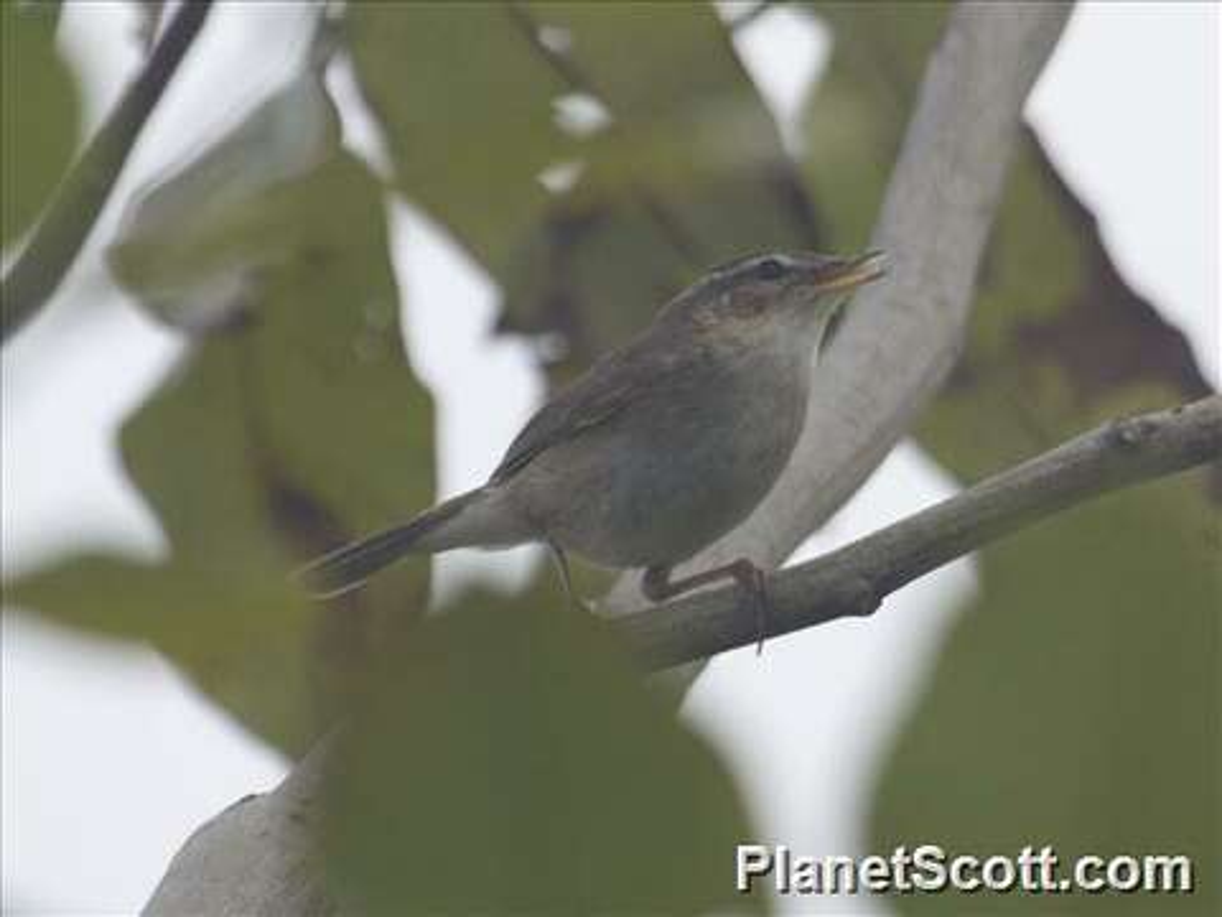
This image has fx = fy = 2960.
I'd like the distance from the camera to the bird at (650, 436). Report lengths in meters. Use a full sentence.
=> In camera coordinates, the bird at (650, 436) has a depth of 0.52 m.
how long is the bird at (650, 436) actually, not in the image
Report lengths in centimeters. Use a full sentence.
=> The actual length of the bird at (650, 436) is close to 12 cm.
